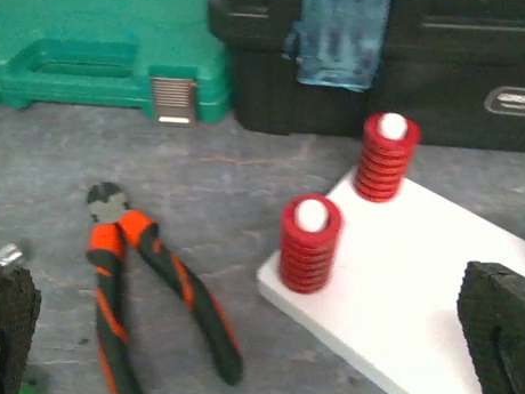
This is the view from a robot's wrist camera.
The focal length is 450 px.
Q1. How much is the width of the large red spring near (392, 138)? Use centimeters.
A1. 2.8 cm

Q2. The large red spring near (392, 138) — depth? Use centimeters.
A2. 25.3 cm

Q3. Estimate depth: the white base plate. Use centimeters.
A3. 23.4 cm

